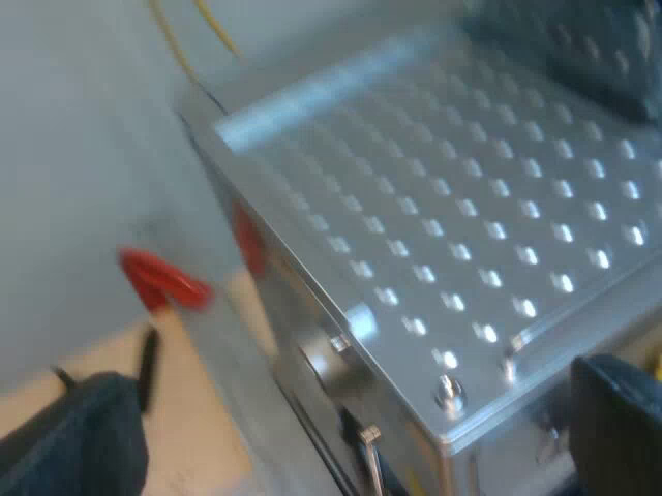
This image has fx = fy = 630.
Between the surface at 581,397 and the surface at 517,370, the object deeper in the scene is the surface at 517,370.
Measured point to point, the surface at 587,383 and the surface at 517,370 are 8.2 cm apart.
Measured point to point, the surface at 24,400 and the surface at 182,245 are 22.4 cm apart.
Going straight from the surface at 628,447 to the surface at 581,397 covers 1.8 cm.
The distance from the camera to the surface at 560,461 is 25.6 cm.
